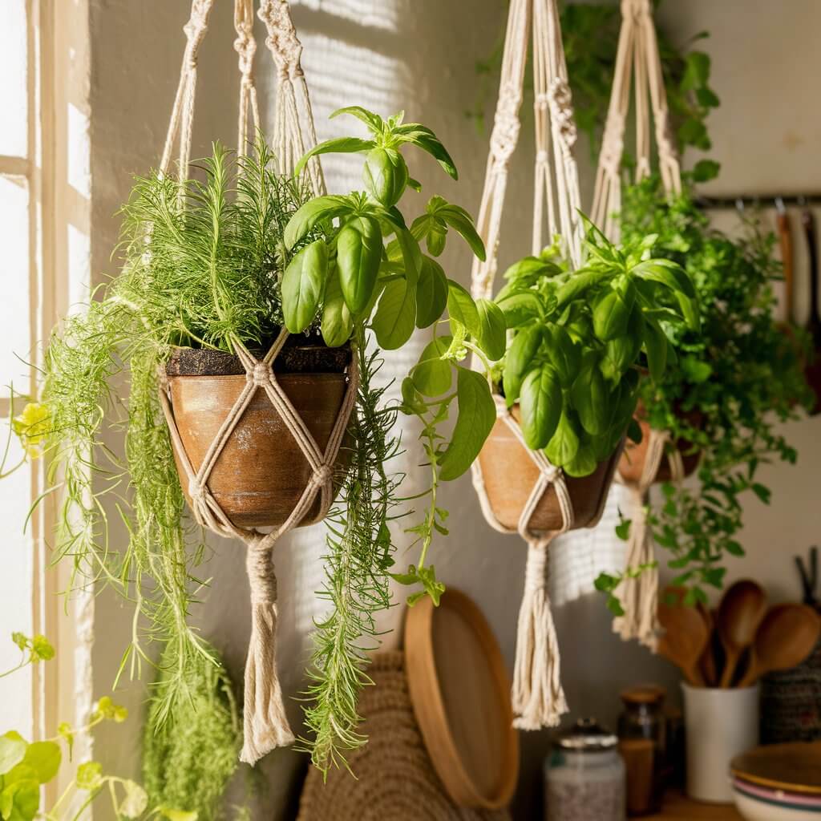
I'm curious how wide the terracotta pot at x=260, y=430 is. (Unit: metres)
Answer:
0.15
I'm curious how wide the white ceramic utensil holder at x=717, y=738 is. (Unit: metres)
Answer:
0.10
I'm curious how wide the spice jar at x=643, y=747 is. (Unit: metres)
Answer:
0.06
